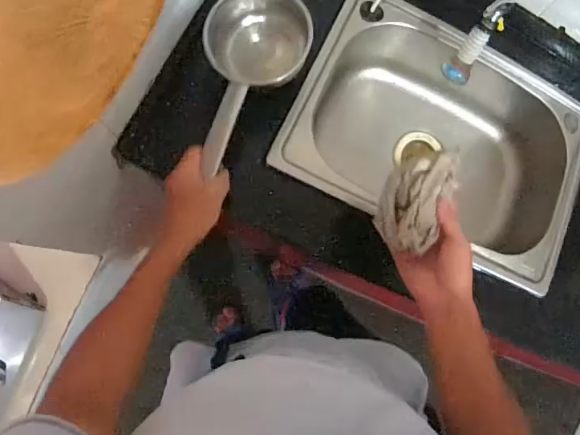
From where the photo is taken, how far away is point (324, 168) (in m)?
0.72

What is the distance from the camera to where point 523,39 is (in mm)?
765

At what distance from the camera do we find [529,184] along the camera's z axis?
891 mm

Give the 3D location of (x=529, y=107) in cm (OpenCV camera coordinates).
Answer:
(47.0, -20.2, 86.4)

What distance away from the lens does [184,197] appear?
55.4cm

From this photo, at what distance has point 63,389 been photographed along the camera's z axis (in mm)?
415

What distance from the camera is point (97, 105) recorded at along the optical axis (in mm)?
300

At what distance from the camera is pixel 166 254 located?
0.52m

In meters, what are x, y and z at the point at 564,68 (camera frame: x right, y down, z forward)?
(0.506, -0.253, 0.769)

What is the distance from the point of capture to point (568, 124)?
30.00 inches

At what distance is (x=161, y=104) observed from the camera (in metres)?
0.68
